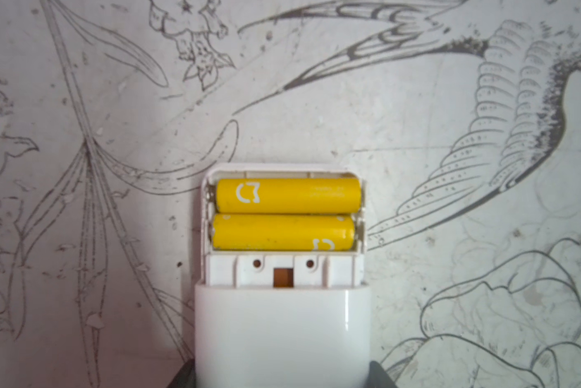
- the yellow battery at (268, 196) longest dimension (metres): 0.042
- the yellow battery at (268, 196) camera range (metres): 0.081
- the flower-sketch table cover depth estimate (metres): 0.102
